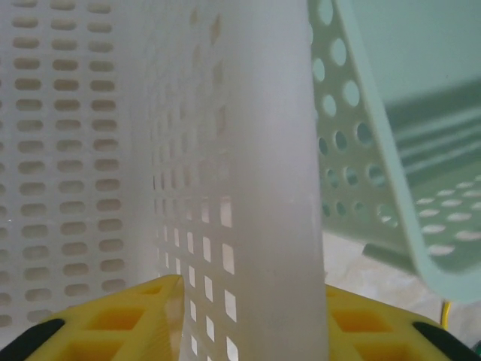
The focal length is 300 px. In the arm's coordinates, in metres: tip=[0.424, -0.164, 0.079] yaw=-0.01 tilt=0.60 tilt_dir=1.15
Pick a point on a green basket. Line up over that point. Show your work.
Green basket: pixel (422, 163)
Going straight down, the gripper lands at: (238, 290)
Error right in the image: about 0.134 m
Error up in the image: about 0.054 m
Image right, in the arm's axes = (cos(yaw), sin(yaw)) = (cos(-0.01), sin(-0.01)) = (1.000, -0.010)
Image up, in the arm's axes = (-sin(yaw), cos(yaw)) = (0.010, 1.000)
Move = error right * image right + error up * image up = 0.134 * (1.000, -0.010) + 0.054 * (0.010, 1.000) = (0.135, 0.053) m
Target = tip + move = (0.424, -0.164) + (0.135, 0.053) = (0.559, -0.111) m
Distance to move = sqrt(0.135^2 + 0.053^2) = 0.145 m
Lined up before moving (within 0.02 m)? 0.145 >= 0.02, so no
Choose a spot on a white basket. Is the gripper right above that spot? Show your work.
White basket: pixel (159, 156)
Going straight down, the gripper lands at: (238, 290)
Error right in the image: about -0.026 m
Error up in the image: about 0.051 m
Image right, in the arm's axes = (cos(yaw), sin(yaw)) = (cos(-0.01), sin(-0.01)) = (1.000, -0.010)
Image up, in the arm's axes = (-sin(yaw), cos(yaw)) = (0.010, 1.000)
Move = error right * image right + error up * image up = -0.026 * (1.000, -0.010) + 0.051 * (0.010, 1.000) = (-0.025, 0.051) m
Target = tip + move = (0.424, -0.164) + (-0.025, 0.051) = (0.399, -0.113) m
Distance to move = sqrt((-0.025)^2 + 0.051^2) = 0.057 m
Lined up (within 0.02 m)? 0.057 >= 0.02, so no
